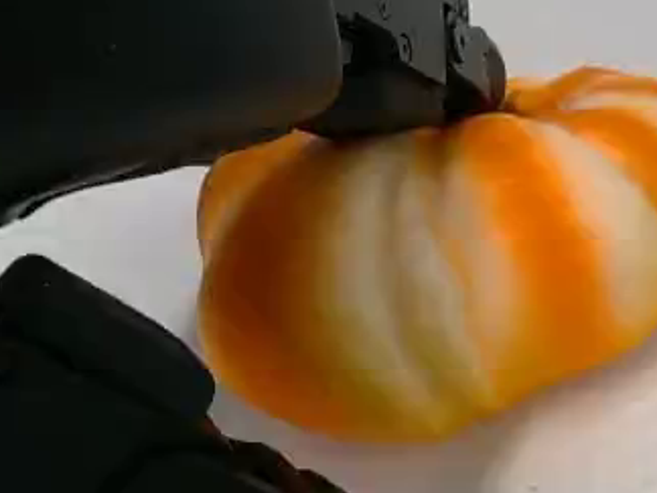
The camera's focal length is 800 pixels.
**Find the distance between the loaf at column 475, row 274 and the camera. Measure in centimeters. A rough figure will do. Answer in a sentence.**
From the viewpoint of this photo, the loaf at column 475, row 274 is 13 centimeters away.

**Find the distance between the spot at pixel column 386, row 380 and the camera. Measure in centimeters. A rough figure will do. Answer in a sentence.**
The spot at pixel column 386, row 380 sits 14 centimeters from the camera.

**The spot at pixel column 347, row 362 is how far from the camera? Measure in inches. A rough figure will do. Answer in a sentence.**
From the viewpoint of this photo, the spot at pixel column 347, row 362 is 5 inches away.

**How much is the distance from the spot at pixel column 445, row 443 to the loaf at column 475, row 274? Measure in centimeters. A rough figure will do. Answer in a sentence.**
The actual distance between the spot at pixel column 445, row 443 and the loaf at column 475, row 274 is close to 4 centimeters.

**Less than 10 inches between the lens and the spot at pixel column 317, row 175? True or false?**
true

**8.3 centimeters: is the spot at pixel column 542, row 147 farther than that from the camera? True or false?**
true

